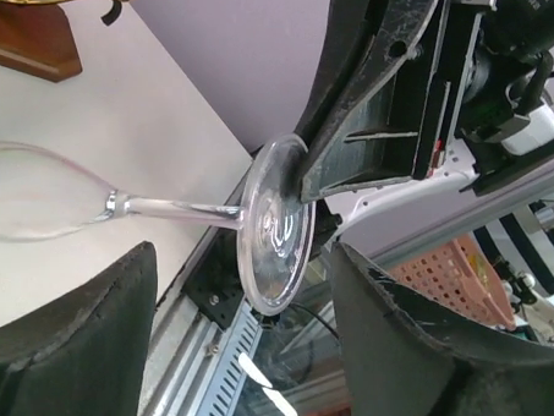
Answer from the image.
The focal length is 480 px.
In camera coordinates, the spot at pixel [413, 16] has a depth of 20.9 centimetres.
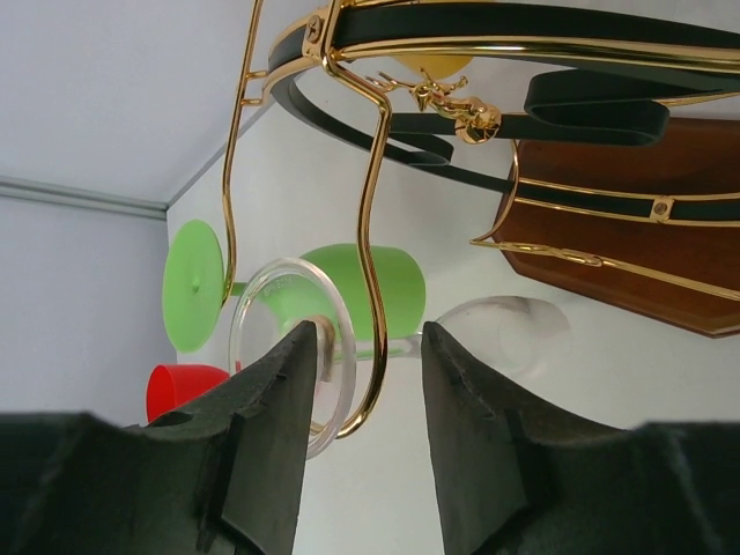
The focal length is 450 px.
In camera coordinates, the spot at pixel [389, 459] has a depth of 48.6 centimetres.
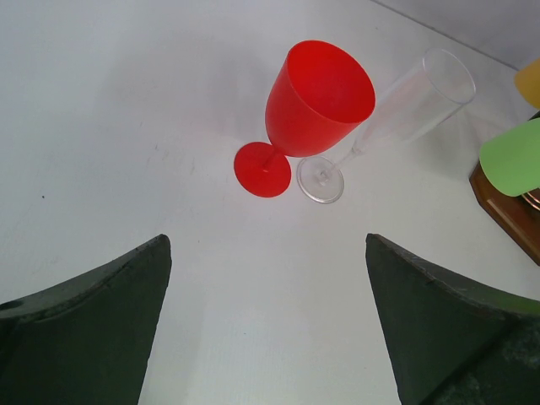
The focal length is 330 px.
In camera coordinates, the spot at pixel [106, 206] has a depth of 33.1 centimetres.
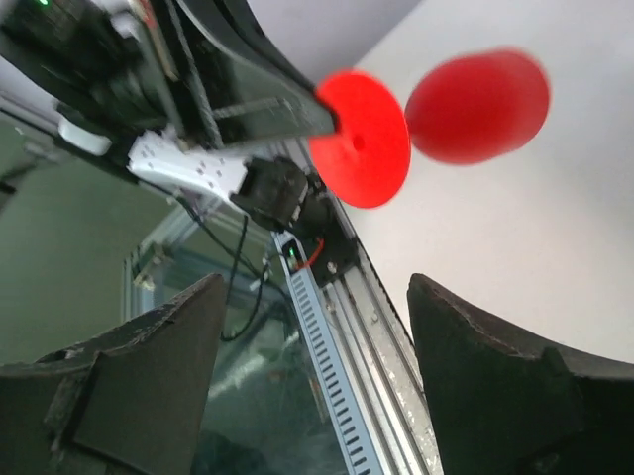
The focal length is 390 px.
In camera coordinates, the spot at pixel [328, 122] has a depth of 21.2 centimetres.
